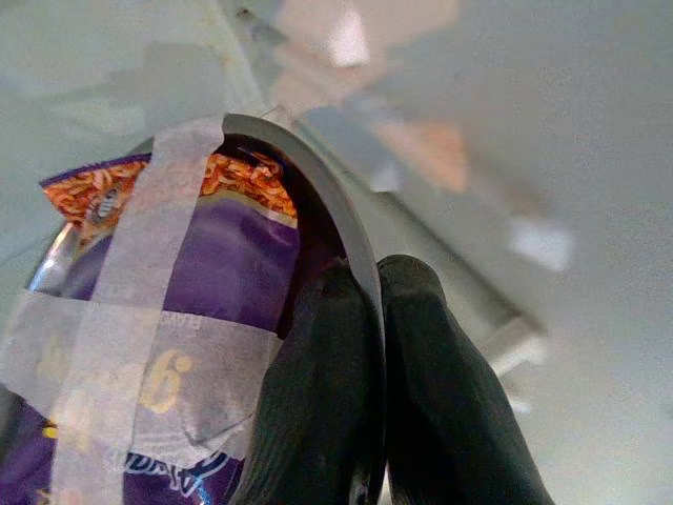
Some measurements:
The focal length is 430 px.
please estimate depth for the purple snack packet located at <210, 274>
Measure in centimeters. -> Approximately 10.5 centimeters.
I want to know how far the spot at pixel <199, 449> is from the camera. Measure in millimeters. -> Approximately 94 millimeters.
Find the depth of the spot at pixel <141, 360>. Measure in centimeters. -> Approximately 10.2 centimeters.
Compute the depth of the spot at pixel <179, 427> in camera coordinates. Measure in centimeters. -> Approximately 9.6 centimeters.
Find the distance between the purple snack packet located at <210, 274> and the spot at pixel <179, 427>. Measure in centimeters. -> Approximately 3.6 centimeters.
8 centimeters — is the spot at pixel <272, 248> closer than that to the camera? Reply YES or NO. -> NO.
